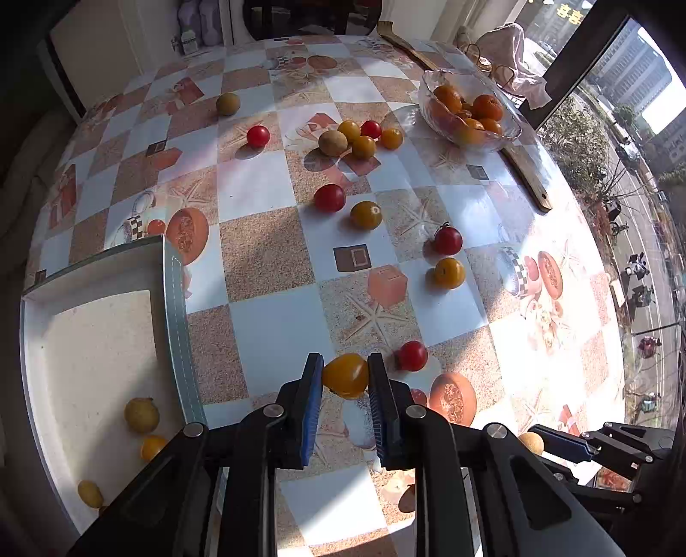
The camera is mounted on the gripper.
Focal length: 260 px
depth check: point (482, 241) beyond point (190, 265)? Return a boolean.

True

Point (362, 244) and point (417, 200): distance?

~70 mm.

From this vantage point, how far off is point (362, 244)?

~198 mm.

